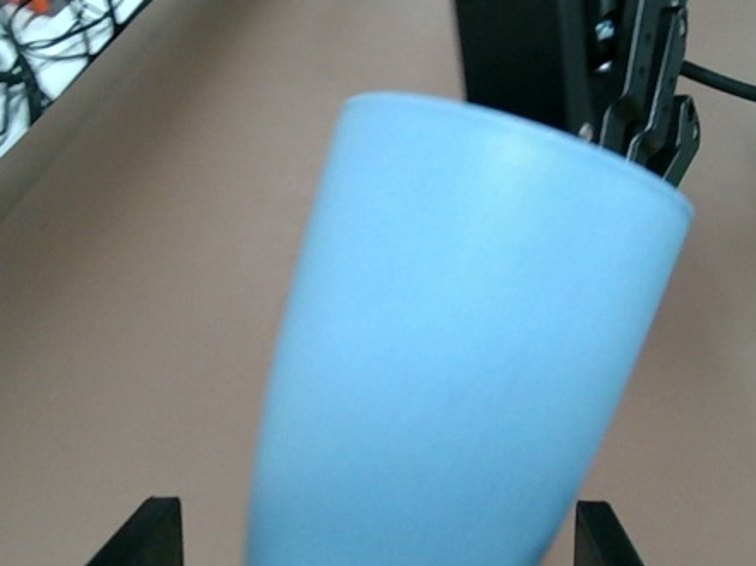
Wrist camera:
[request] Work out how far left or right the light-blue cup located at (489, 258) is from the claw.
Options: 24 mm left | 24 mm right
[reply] 24 mm right
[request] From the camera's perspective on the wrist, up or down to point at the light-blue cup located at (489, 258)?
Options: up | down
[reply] up
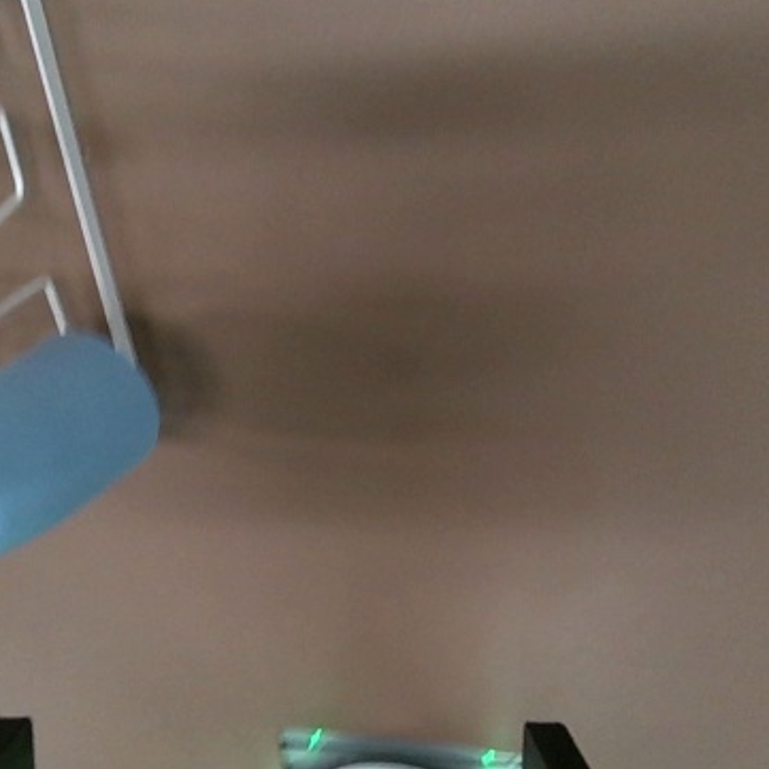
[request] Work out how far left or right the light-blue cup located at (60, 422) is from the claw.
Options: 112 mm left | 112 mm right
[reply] 112 mm left
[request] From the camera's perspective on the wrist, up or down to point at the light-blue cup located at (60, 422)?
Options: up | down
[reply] up
